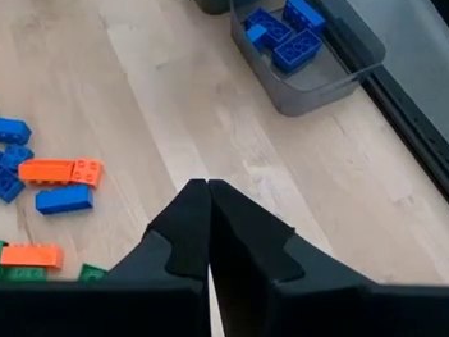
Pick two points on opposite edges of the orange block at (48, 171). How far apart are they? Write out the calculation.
True size ~ 6.8 cm
Edges: (18, 170), (72, 172)
Apparent size = sqrt((72 - 18)**2 + (172 - 170)**2) = 54 px
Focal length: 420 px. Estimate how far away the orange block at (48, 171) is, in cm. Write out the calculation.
Distance = focal length * true size / apparent size = 420 * 6.8 / 54 = 52.9 cm
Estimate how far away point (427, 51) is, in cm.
157.3
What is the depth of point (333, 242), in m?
0.49
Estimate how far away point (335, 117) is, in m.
0.56
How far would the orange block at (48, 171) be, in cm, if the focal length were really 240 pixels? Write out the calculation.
Distance = focal length * true size / apparent size = 240 * 6.8 / 54 = 30.2 cm
